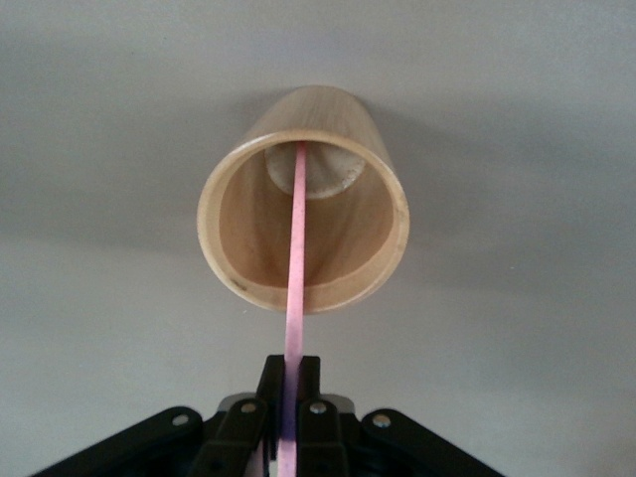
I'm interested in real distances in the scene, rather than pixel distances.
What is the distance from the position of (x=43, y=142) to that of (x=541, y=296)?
392 mm

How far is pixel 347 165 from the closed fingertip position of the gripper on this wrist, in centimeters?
14.2

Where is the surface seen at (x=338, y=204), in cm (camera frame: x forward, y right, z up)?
(24.5, 1.1, 2.3)

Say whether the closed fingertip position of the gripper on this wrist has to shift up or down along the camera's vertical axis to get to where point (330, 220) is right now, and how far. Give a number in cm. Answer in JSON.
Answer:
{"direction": "up", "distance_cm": 7.2}

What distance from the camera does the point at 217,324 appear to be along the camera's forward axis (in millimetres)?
339

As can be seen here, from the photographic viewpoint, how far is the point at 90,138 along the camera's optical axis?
0.263m

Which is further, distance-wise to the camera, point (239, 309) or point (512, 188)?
point (239, 309)

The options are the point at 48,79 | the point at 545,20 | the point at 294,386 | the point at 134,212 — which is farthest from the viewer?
the point at 134,212

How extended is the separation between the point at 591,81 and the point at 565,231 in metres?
0.103

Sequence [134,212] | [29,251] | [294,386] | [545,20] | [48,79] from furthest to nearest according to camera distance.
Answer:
[29,251] → [134,212] → [48,79] → [545,20] → [294,386]

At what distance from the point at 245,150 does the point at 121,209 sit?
19.7 centimetres

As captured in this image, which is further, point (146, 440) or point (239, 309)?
point (239, 309)

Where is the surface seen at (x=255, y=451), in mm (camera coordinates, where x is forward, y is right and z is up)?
(99, -17, -55)

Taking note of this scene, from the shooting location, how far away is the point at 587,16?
8.51 inches

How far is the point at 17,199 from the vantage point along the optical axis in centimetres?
28.8

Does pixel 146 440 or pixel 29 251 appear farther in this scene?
pixel 29 251

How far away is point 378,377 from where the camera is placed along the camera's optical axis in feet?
1.187

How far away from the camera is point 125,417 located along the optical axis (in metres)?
0.409

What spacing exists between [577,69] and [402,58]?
105mm

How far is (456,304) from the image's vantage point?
1.040ft

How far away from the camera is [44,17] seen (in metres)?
0.229

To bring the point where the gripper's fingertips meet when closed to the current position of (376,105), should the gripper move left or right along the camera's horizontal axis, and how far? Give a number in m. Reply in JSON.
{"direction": "right", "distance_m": 0.046}

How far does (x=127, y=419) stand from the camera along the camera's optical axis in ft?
1.347

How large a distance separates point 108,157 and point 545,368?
40.2 cm

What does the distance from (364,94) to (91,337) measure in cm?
32.1

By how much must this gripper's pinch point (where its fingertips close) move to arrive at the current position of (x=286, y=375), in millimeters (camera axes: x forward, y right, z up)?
(-15, -2, 7)

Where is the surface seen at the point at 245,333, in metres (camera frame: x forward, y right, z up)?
(0.342, -0.066, -0.083)
